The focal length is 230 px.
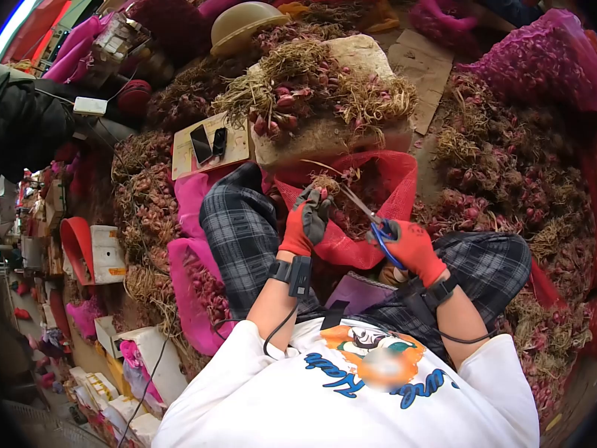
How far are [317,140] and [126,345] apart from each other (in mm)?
1325

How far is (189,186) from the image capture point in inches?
30.33

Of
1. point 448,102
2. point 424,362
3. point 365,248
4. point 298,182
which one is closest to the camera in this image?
point 424,362

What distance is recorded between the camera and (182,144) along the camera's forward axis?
85.7 centimetres

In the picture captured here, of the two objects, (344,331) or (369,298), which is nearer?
(344,331)

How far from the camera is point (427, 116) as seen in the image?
2.444 ft

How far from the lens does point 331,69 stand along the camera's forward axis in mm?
506

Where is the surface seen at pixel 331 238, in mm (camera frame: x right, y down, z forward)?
(76, 33, 530)

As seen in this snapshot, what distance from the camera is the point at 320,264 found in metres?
0.861

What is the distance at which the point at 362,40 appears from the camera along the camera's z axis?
1.719ft

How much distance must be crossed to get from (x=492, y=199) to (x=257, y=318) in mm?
840

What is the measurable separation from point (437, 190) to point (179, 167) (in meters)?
1.050

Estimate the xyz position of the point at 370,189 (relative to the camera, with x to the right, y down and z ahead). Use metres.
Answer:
(0.197, -0.093, 0.596)

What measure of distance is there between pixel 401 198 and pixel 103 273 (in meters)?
1.607

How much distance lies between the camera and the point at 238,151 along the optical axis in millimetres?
776

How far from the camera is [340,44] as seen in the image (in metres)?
0.545

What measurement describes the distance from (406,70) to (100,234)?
6.485 feet

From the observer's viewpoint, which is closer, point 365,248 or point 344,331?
point 344,331

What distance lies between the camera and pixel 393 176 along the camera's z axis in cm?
55.5

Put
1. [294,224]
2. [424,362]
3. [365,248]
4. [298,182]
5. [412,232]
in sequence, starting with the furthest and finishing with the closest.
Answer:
[298,182] → [365,248] → [294,224] → [412,232] → [424,362]

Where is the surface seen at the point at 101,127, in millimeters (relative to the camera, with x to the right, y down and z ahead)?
(-1025, -489, 770)

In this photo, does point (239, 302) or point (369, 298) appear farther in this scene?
point (369, 298)

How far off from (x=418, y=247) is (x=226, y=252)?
347 mm
